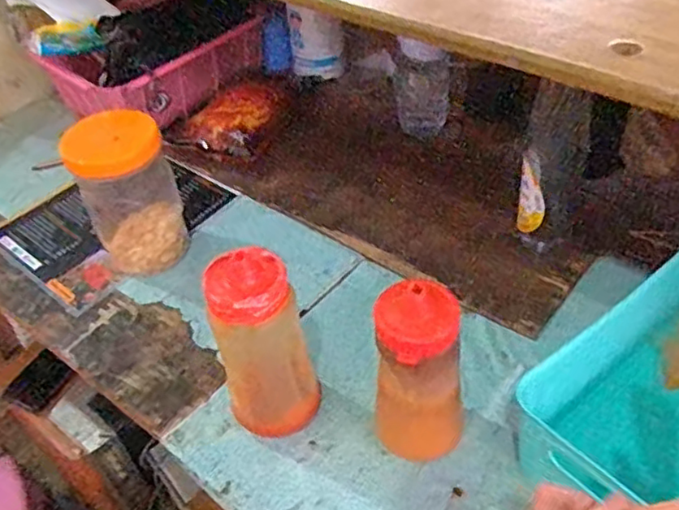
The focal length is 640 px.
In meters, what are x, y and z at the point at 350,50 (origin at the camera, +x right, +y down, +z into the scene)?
(0.017, -0.323, 1.019)

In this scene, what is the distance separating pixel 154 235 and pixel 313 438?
1.031 feet

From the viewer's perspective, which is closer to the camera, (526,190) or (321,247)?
(526,190)

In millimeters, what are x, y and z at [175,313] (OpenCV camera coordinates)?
(-179, 64, 706)

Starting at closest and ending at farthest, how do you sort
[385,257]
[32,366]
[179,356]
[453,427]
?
[453,427] < [179,356] < [385,257] < [32,366]

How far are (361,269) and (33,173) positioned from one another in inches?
20.11

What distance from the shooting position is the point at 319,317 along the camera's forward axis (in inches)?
26.79

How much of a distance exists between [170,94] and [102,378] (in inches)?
17.17

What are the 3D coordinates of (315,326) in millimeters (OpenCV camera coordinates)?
(-25, 74, 672)

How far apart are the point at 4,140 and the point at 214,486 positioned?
2.368ft

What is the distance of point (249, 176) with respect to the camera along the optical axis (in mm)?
849

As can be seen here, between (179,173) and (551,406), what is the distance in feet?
1.669

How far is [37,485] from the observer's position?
3.862 feet

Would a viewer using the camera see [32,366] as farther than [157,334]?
Yes

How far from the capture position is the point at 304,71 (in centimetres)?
100.6

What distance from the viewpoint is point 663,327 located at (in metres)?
0.584

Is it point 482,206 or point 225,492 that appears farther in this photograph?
point 482,206

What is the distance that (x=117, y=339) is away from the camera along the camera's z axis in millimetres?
679

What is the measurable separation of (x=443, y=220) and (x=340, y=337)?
21.9 cm

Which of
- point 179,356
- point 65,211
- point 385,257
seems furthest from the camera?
point 65,211

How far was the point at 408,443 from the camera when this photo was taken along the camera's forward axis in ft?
1.672

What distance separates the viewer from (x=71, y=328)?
0.692m

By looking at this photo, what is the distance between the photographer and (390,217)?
80.0cm
